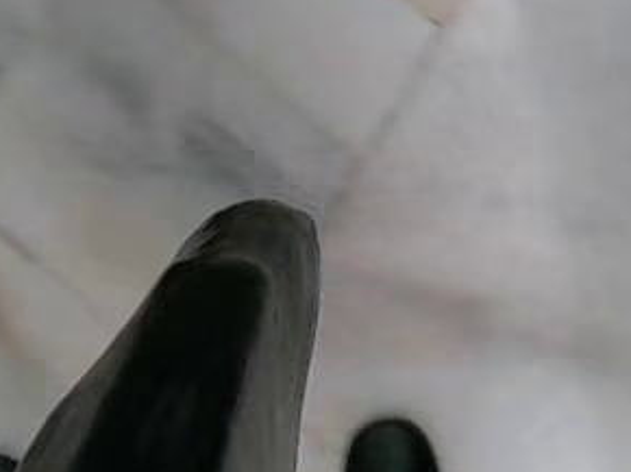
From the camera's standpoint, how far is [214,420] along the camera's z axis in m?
0.06

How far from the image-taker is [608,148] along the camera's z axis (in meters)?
0.63

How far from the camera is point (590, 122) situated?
637 millimetres

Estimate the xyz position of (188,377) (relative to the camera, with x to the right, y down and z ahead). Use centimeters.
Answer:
(-0.9, 1.0, 6.5)

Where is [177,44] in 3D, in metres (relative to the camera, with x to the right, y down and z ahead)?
(-0.107, -0.150, 0.691)

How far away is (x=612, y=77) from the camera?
637 mm

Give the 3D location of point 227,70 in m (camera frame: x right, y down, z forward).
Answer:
(-0.067, -0.128, 0.681)

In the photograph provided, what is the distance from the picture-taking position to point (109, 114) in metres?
0.70

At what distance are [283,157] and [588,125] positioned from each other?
0.23 metres

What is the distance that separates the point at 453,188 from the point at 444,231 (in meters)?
0.03

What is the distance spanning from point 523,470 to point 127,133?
390 mm

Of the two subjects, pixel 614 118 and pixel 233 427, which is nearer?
pixel 233 427

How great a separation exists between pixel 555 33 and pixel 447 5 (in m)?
0.09

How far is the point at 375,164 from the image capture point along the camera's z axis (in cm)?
65.8

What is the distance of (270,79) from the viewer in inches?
26.55

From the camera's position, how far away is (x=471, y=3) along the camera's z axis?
655 mm

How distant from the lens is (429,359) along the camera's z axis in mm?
644

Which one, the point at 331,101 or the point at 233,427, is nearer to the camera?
the point at 233,427

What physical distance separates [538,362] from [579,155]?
0.15 m

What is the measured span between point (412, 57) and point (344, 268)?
0.551 ft
